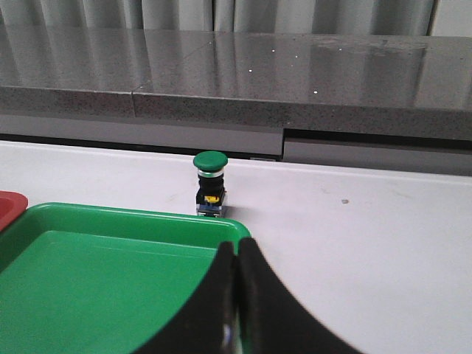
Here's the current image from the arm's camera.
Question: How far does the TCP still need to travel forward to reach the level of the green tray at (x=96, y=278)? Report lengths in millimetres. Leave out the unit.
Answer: 188

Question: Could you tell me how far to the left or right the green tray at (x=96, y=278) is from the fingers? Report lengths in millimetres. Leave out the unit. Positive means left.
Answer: 134

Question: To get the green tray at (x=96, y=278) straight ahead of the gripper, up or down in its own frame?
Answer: down

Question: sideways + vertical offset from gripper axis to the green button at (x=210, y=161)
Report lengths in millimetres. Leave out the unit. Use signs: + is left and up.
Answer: 30, -60

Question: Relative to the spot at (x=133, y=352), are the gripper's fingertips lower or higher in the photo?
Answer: higher

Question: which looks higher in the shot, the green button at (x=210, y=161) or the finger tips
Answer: the green button at (x=210, y=161)

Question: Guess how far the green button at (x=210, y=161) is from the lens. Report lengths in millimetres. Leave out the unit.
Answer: 391

